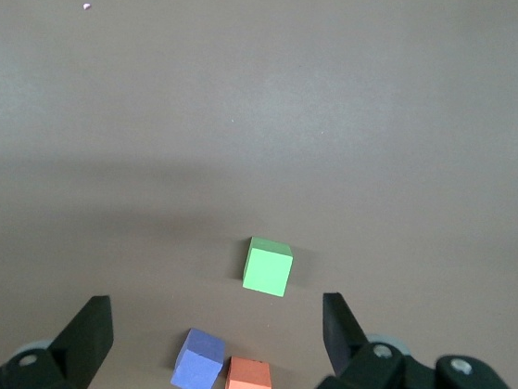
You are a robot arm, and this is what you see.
Getting the fingertips onto the purple-blue cube @ (199, 361) requires moving 5 cm left, 26 cm down and 32 cm forward.
The gripper's remaining advance to be level with the green cube @ (268, 267) is 33 cm.
The green cube @ (268, 267) lies to the gripper's right.
